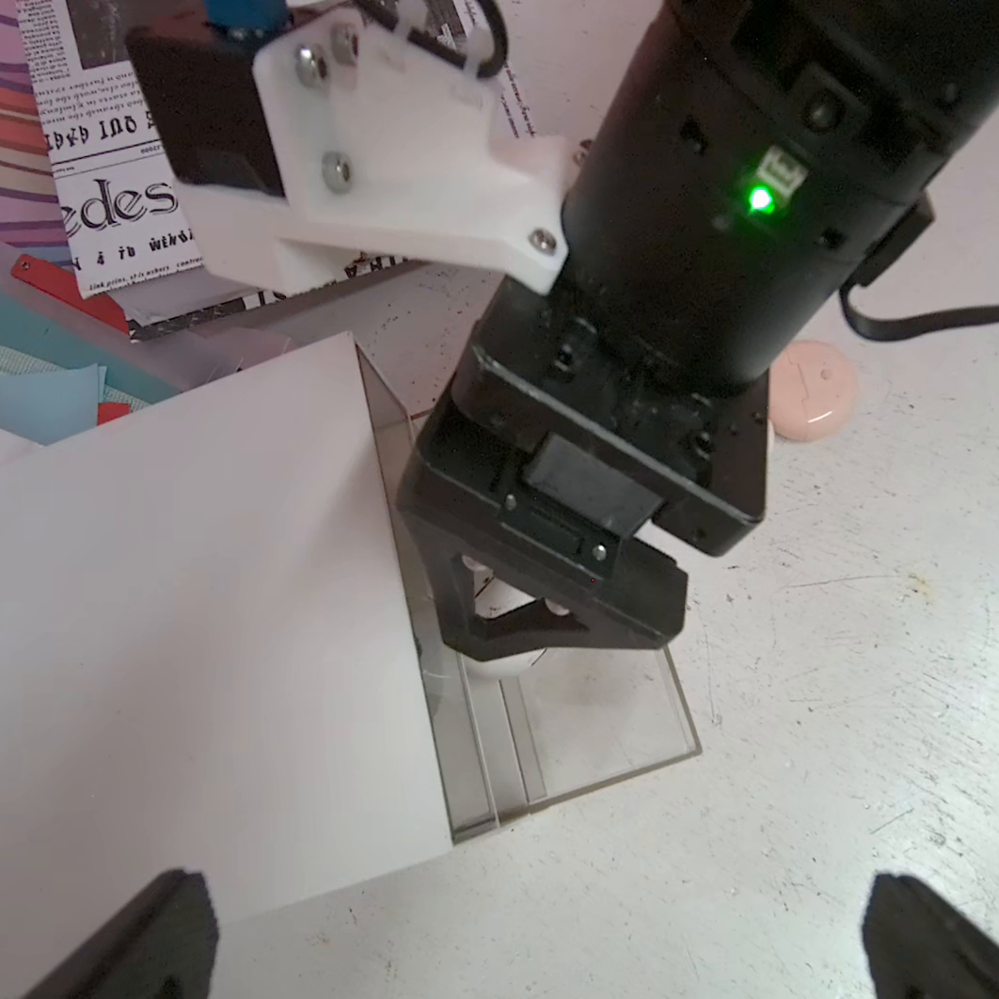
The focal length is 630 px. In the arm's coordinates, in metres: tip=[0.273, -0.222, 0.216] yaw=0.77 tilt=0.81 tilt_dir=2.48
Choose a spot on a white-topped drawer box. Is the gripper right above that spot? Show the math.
White-topped drawer box: at (151, 605)
Going straight down, the gripper lands at: (633, 828)
Gap right in the image ≈ -0.137 m
Gap up in the image ≈ 0.066 m
Image right, in the arm's axes = (cos(yaw), sin(yaw)) = (cos(0.77), sin(0.77)) = (0.718, 0.696)
Image up, in the arm's axes = (-sin(yaw), cos(yaw)) = (-0.696, 0.718)
Move = gap right · image right + gap up · image up = -0.137 · (0.718, 0.696) + 0.066 · (-0.696, 0.718) = (-0.144, -0.048) m
Target = tip + move = (0.273, -0.222) + (-0.144, -0.048) = (0.129, -0.270) m
Distance to move = √((-0.144)² + (-0.048)²) = 0.152 m
Lined up (within 0.02 m)? 0.152 ≥ 0.02, so no
